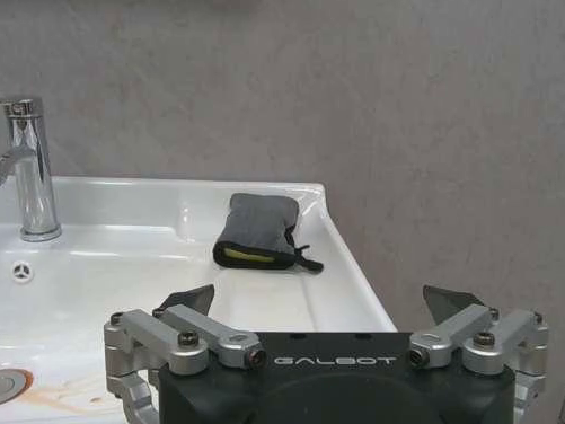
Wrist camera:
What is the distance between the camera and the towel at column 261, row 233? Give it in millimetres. 550
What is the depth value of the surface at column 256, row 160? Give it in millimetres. 687
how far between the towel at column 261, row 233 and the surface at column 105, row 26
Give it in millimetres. 367
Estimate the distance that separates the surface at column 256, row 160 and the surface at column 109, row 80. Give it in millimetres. 241
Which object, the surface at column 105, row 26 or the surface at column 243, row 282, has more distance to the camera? surface at column 105, row 26
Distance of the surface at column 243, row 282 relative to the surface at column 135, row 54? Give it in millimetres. 363
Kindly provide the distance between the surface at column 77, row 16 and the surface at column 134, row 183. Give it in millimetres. 243
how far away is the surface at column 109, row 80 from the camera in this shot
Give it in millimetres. 631
